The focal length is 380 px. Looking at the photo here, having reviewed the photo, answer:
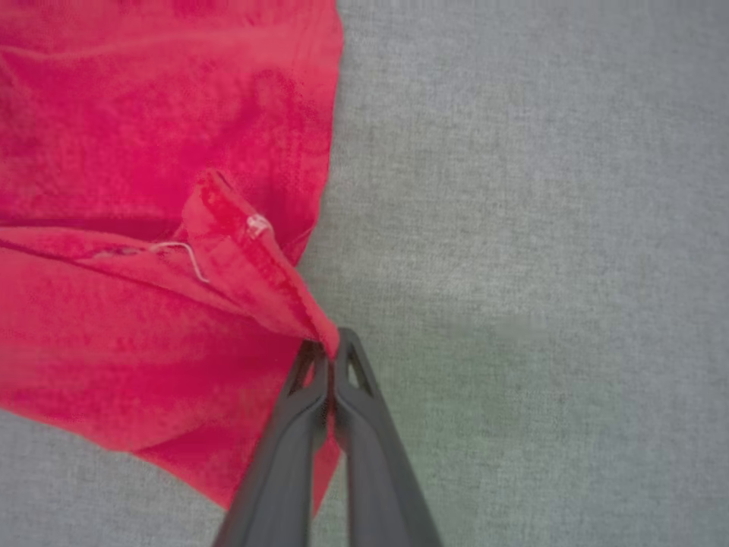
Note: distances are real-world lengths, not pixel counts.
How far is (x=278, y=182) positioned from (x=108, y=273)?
2.76 inches

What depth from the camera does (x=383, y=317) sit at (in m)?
0.15

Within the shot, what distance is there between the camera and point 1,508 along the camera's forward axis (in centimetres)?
13.1

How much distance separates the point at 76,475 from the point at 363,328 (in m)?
0.13

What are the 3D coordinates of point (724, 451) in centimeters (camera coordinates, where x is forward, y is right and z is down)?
(16.2, 14.9, 7.4)

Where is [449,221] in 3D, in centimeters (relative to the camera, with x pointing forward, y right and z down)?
(16.2, 3.6, -2.2)

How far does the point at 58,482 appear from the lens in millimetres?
134

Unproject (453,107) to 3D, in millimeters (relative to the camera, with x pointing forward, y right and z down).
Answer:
(173, 40, -75)

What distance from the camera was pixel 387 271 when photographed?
15.5 centimetres

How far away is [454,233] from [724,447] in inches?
5.62

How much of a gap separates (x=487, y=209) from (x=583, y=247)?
44mm

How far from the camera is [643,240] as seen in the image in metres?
0.17

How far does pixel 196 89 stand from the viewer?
14.1 centimetres

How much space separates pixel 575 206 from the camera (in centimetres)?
17.2

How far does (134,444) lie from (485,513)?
0.14m

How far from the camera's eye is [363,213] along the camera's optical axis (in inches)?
6.22

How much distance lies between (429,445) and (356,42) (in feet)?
0.59

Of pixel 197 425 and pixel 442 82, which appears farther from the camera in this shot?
pixel 442 82

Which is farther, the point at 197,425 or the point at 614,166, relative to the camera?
the point at 614,166

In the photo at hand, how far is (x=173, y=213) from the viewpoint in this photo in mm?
140
